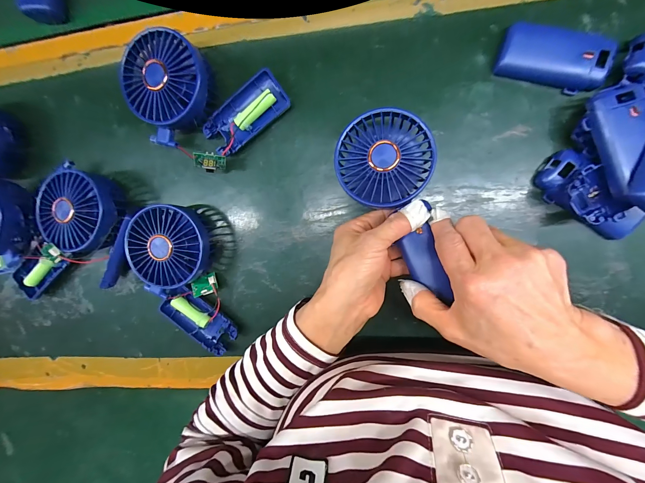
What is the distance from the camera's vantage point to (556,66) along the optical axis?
0.242 meters

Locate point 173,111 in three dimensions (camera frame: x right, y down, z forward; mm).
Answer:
(-145, -127, 266)

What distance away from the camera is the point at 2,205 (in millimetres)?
291

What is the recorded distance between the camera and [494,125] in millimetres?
266

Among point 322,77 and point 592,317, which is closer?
point 592,317

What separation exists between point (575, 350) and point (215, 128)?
1.154 feet

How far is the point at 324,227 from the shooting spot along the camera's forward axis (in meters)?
0.297

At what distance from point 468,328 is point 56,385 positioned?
515mm

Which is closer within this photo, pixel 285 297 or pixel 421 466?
pixel 421 466

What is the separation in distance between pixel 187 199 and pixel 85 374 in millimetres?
274

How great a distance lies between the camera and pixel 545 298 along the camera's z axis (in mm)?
169

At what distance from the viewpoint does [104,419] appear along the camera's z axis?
1288mm

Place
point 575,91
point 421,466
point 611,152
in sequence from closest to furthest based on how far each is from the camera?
point 421,466 < point 611,152 < point 575,91

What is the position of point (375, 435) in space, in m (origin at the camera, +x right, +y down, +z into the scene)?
(0.034, 0.125, 0.176)

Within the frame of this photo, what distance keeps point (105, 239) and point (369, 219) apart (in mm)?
282

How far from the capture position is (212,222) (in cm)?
32.5

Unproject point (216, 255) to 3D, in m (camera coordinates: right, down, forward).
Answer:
(-0.123, 0.016, 0.318)

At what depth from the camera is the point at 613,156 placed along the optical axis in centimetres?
22.6

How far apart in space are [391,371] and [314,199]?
0.592 ft

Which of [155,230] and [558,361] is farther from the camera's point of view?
[155,230]

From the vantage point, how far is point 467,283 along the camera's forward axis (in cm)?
17.6

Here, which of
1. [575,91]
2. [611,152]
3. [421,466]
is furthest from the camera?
[575,91]

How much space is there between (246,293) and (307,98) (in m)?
0.226
